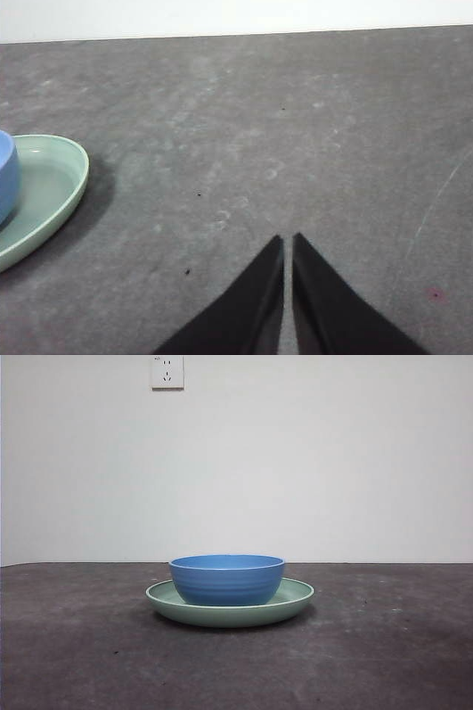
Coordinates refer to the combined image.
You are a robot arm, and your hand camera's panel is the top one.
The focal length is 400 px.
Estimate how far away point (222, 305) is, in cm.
8.2
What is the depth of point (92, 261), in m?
0.287
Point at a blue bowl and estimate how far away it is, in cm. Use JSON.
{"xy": [1, 180], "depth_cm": 28.9}
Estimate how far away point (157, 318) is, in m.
0.244
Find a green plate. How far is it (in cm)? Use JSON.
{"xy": [47, 197], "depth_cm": 34.5}
